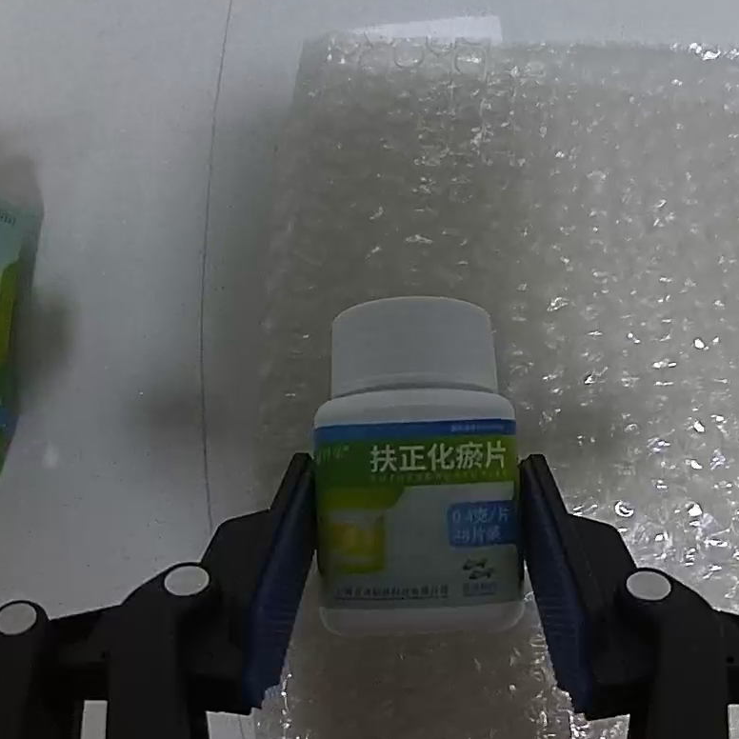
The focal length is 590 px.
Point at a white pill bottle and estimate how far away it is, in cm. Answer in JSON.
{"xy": [417, 423], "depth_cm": 10.5}
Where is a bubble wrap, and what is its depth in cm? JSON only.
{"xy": [618, 199], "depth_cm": 16.8}
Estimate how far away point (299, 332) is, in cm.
16.5
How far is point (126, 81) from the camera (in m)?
0.189
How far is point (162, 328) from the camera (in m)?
0.168
